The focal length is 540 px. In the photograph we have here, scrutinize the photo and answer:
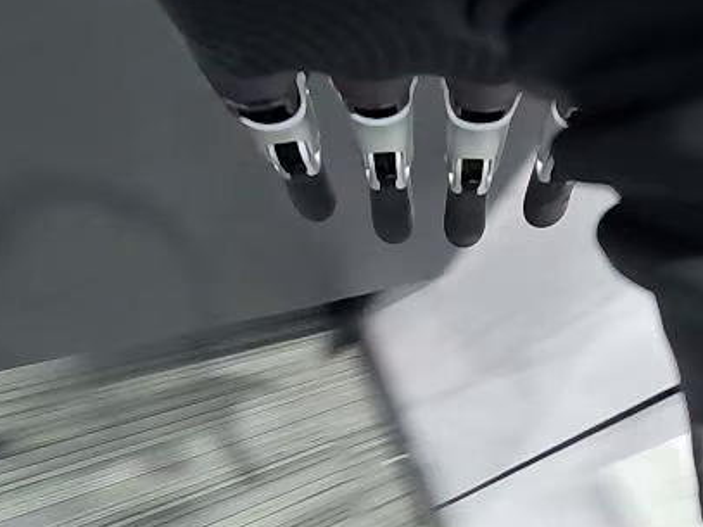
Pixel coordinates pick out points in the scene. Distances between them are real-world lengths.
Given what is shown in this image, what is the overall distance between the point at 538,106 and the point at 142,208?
24.0 centimetres

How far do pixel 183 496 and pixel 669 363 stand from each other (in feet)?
1.699

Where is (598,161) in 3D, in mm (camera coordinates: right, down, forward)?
(31, -13, 65)

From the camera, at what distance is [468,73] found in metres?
0.079

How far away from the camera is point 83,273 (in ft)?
1.060

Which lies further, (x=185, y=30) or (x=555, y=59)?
(x=185, y=30)

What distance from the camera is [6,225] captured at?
0.272 meters

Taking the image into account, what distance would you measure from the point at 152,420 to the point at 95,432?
0.055 meters

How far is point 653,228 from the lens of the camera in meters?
0.064

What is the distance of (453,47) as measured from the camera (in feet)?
0.242

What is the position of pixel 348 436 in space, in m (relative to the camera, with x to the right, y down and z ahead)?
(-0.005, 0.234, 0.713)

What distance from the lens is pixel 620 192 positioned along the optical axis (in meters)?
0.066

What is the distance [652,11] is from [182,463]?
2.192 feet

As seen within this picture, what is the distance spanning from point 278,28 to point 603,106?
0.150 feet

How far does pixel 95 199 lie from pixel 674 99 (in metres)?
0.269

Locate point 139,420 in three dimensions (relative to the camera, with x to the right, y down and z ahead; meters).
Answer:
(-0.236, 0.181, 0.642)

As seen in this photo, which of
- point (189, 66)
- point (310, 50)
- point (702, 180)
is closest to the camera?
point (702, 180)

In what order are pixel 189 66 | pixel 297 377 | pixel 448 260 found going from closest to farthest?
1. pixel 189 66
2. pixel 448 260
3. pixel 297 377

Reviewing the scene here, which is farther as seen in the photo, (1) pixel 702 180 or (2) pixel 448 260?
(2) pixel 448 260

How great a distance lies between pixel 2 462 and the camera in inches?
22.71

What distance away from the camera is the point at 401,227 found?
0.177 meters

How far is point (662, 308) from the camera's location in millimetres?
69

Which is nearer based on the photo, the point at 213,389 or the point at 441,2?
the point at 441,2
